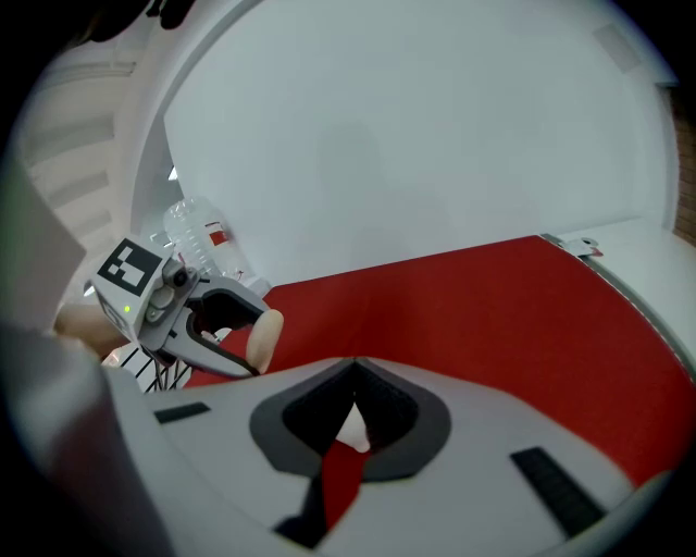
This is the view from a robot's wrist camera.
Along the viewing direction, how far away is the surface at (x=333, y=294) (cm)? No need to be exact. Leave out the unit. 52
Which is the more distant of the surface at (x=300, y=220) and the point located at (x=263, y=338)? surface at (x=300, y=220)
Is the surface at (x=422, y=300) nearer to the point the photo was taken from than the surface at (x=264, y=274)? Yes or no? Yes
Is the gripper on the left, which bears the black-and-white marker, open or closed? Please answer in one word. Open
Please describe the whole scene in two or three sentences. A red work surface extends in front of a large, plain white panel, and the camera's own grey and black gripper occupies the foreground. On the left, another gripper with a black-and-white square marker has a pale beige, rounded object at its jaws. A clear plastic bottle is visible behind that gripper.
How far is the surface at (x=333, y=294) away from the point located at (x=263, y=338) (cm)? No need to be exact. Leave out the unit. 39
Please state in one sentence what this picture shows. The picture shows a wrist-level view of a gripper over a red surface, with a second gripper bearing a black-and-white marker holding a beige, rounded object on the left.
